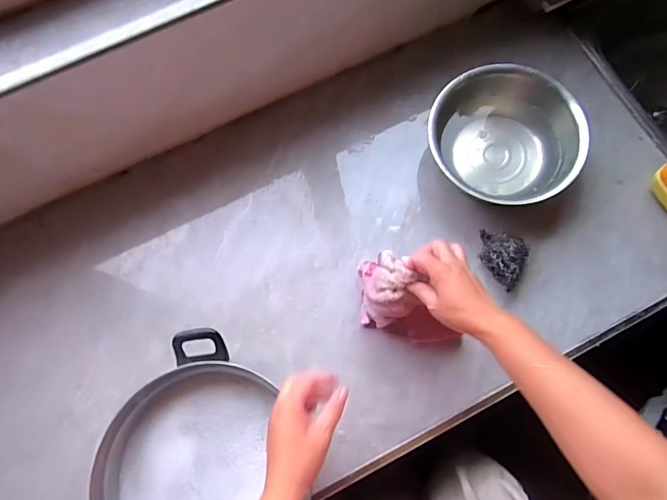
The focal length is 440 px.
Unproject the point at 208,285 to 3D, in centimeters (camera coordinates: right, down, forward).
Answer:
(-19.6, 5.6, 70.8)

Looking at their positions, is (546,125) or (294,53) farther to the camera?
(294,53)

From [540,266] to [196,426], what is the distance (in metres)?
0.555

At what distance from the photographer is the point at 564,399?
1.219 ft

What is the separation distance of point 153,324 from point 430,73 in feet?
2.072

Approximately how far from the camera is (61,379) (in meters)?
0.683

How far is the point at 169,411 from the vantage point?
0.622 metres

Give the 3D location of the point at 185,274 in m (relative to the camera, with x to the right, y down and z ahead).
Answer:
(-0.234, 0.039, 0.713)

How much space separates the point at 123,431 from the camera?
59.3 cm

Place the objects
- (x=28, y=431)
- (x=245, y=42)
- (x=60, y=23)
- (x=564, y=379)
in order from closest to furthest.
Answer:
(x=564, y=379), (x=60, y=23), (x=28, y=431), (x=245, y=42)

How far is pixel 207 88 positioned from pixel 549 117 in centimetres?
57.7

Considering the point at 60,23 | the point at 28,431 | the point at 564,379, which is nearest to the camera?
the point at 564,379

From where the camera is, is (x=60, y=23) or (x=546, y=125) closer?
(x=60, y=23)

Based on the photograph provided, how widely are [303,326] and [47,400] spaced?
1.286 ft

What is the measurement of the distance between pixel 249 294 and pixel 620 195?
1.987 feet

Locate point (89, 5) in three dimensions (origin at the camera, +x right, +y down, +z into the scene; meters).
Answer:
(-0.303, -0.305, 0.566)

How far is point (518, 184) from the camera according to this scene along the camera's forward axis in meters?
0.693

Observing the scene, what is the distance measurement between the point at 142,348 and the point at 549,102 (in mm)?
731

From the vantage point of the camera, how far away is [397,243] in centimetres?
69.8

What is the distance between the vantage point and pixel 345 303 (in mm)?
677

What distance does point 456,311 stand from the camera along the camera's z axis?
46.5cm

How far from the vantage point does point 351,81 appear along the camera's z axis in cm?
81.6
